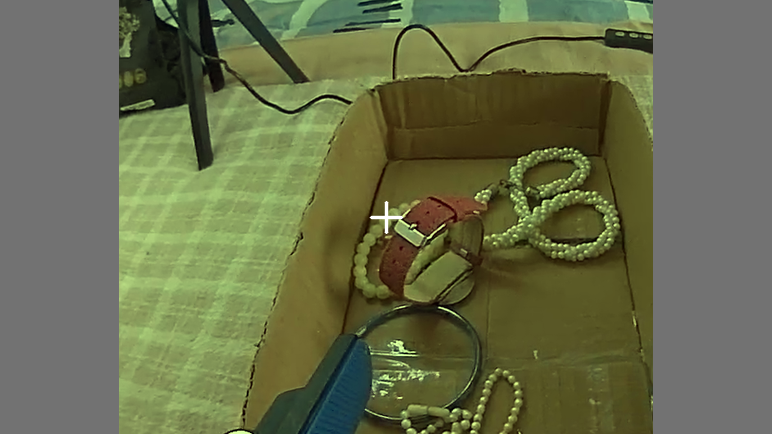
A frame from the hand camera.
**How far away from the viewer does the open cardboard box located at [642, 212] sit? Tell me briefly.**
Estimated at 0.238 m.

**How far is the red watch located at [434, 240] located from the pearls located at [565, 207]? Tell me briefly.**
It's about 0.101 m.

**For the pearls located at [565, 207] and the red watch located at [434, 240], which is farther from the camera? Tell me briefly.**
That's the pearls.

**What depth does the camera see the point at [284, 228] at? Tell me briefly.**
Roughly 0.336 m.

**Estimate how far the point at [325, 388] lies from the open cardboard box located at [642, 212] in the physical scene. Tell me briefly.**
That's roughly 0.208 m.

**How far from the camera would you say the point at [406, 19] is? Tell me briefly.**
I'd say 0.573 m.

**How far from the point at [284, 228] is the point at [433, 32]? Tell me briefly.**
Best guess: 0.272 m.

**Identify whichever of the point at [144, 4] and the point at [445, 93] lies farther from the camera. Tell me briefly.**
The point at [144, 4] is more distant.

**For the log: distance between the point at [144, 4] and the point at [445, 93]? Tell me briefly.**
They're about 0.340 m apart.

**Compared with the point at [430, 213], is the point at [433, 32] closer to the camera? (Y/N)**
N.

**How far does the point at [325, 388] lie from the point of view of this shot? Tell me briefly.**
Roughly 0.091 m from the viewpoint.

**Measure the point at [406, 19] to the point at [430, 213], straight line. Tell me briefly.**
Best guess: 0.411 m.

